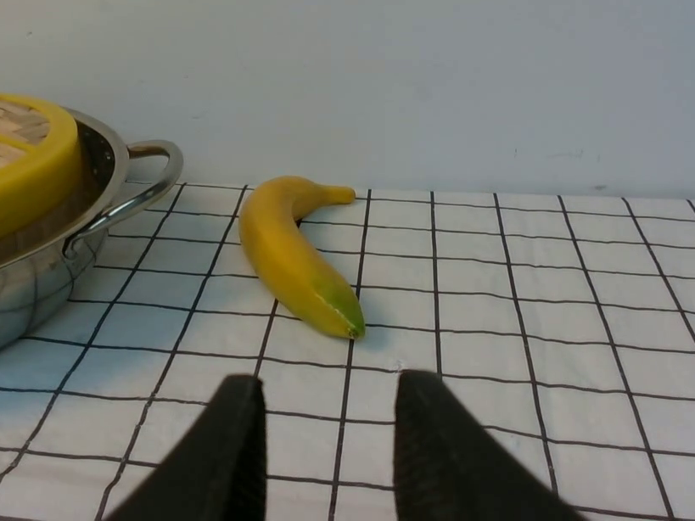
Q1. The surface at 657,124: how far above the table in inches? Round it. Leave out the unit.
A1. 2

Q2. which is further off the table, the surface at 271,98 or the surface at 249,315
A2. surface at 271,98

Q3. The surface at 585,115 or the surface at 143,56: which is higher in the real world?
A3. surface at 143,56

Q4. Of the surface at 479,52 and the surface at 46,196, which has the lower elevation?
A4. surface at 46,196

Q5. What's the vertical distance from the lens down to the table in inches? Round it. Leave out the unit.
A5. 10

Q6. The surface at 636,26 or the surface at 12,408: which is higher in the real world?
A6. surface at 636,26

